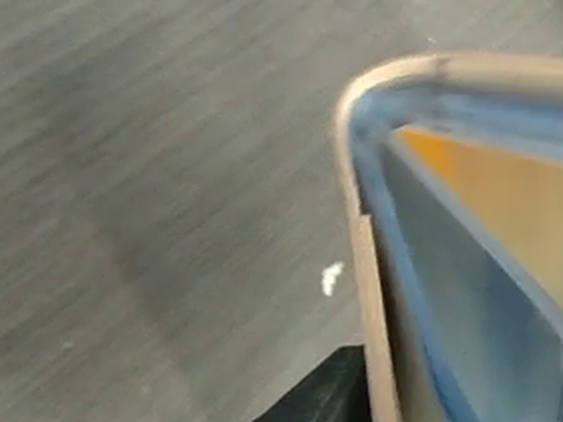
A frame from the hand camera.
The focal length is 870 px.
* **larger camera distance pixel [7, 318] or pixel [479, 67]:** pixel [7, 318]
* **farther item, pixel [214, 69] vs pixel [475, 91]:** pixel [214, 69]
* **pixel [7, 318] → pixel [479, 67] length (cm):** 11
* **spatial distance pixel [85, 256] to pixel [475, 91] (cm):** 10
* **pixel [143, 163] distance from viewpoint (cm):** 20
